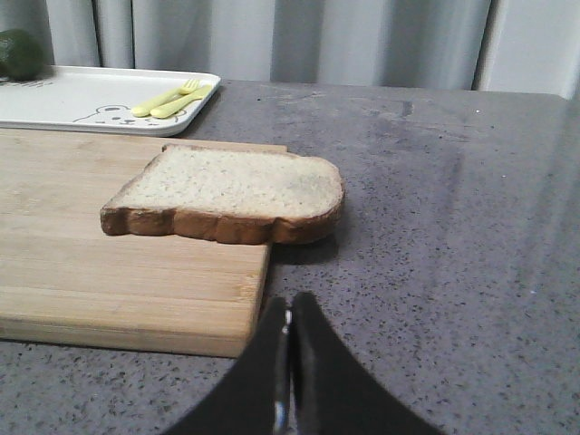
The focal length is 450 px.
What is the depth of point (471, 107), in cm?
62.1
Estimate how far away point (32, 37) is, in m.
0.629
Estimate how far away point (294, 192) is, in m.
0.288
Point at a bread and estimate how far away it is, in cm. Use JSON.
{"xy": [227, 192], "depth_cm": 28.4}
